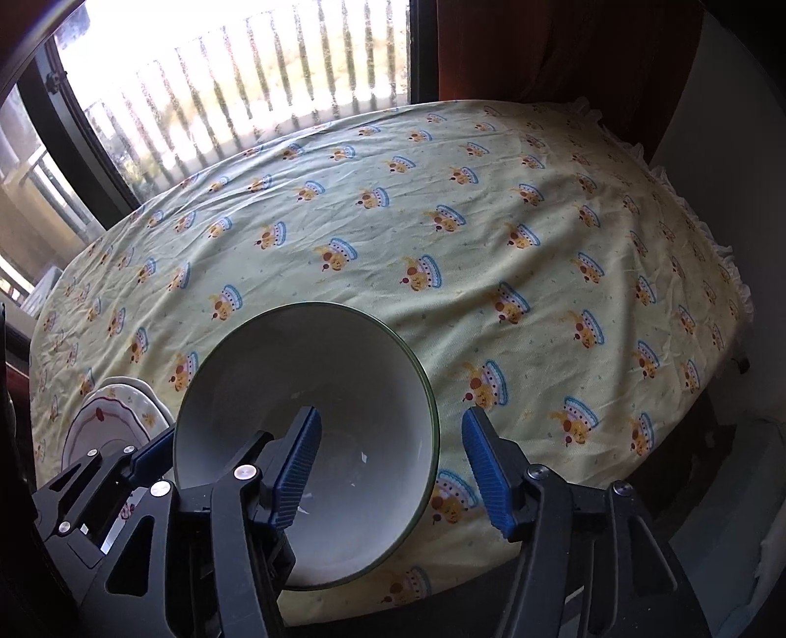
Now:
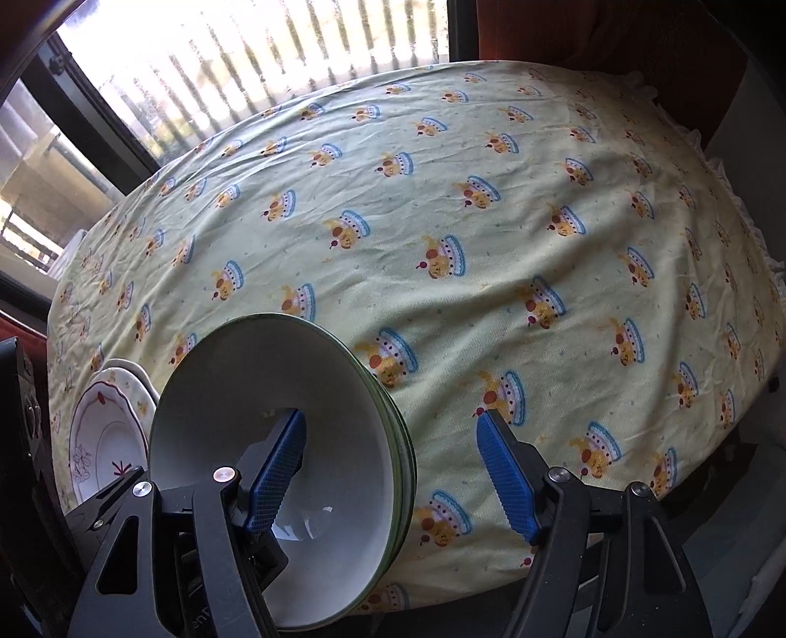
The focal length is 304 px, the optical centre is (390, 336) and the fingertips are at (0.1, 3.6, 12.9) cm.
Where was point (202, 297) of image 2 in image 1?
[201, 319]
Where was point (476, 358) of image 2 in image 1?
[459, 352]
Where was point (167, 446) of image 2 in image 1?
[184, 447]
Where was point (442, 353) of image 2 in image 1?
[430, 350]
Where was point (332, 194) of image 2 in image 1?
[320, 225]
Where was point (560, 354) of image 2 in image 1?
[529, 343]
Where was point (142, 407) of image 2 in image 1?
[148, 418]
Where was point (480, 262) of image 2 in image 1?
[453, 275]
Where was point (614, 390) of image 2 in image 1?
[582, 369]
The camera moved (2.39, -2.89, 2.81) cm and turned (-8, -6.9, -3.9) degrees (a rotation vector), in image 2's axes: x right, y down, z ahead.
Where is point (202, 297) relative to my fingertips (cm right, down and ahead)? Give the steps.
Same point in image 1: (201, 319)
Lens distortion: large, but it mostly cancels out here
With the camera's turn undone = (201, 319) rotated by (8, 6.9, 3.9) degrees = (248, 267)
Shift in x = 248 - 202 = 46 px
Pixels from centre = 248 - 390 = -142 px
Depth = (focal length · move right - pixels from centre · move ahead) / shift = (304 · 2.39 - (-142) · 2.81) / 46 = (726.56 - (-399.02)) / 46 = 1125.58 / 46 = 24.5 cm
Right of the camera ≈ -17.7 cm
Down from the camera ≈ -3.7 cm
From the fingertips = (right, down, depth) - fingertips = (-17.7, -3.7, 24.5) - (0.1, 3.6, 12.9) = (-17.8, -7.3, 11.6) cm
Would closing now pinch that exact spot? no
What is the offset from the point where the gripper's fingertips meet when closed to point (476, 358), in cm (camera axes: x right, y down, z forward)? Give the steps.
Same point in image 1: (459, 352)
Lens distortion: small
With the camera's turn undone = (459, 352) rotated by (8, 6.9, 3.9) degrees = (499, 315)
Shift in y = 315 - 358 = -43 px
Pixels from centre = 315 - 336 = -21 px
Depth = (focal length · move down - pixels from centre · move ahead) / shift = (304 · (-2.89) - (-21) · 2.81) / (-43) = (-878.56 - (-59.01)) / (-43) = -819.55 / (-43) = 19.1 cm
Right of the camera ≈ 5.6 cm
Down from the camera ≈ 1.4 cm
From the fingertips = (right, down, depth) - fingertips = (5.6, 1.4, 19.1) - (0.1, 3.6, 12.9) = (5.5, -2.2, 6.2) cm
Would closing now pinch that exact spot? no
